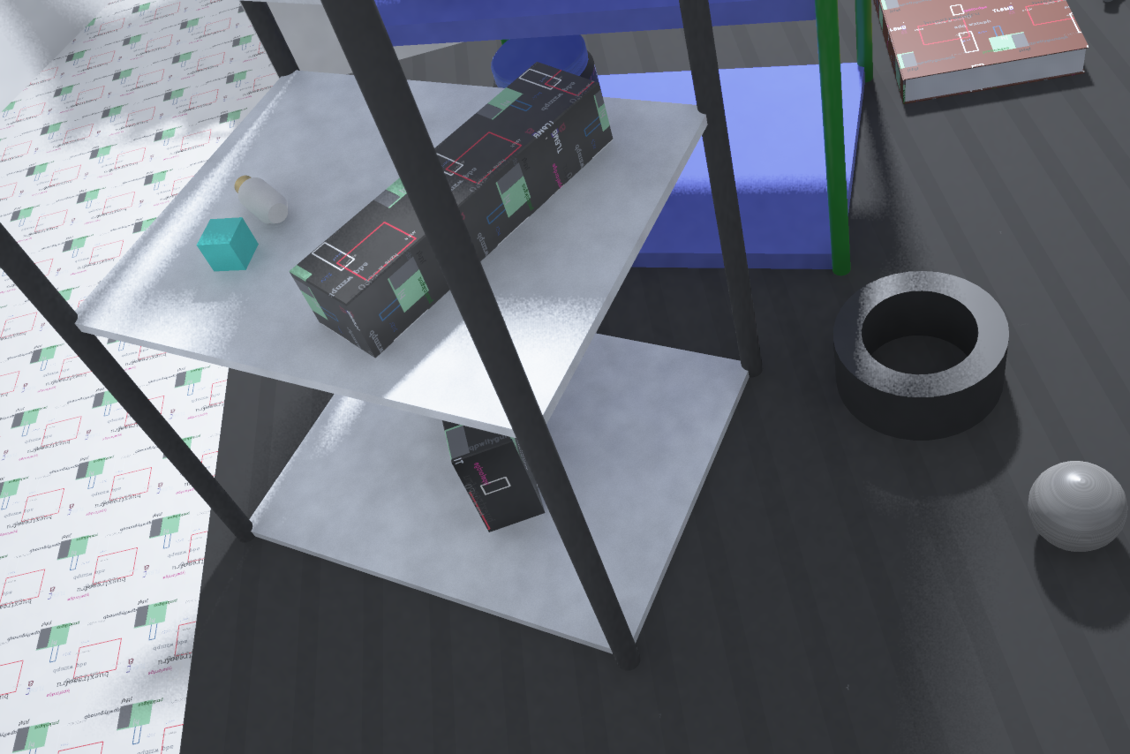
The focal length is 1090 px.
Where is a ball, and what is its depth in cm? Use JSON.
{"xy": [1077, 506], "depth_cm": 63.5}
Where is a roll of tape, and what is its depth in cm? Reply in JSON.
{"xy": [926, 315], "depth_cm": 78.5}
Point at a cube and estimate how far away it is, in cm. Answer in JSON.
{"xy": [228, 244], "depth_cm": 62.6}
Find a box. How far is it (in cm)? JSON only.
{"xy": [490, 193], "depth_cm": 58.1}
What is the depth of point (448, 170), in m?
0.588
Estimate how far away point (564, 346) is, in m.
0.544
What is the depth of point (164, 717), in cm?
160.7
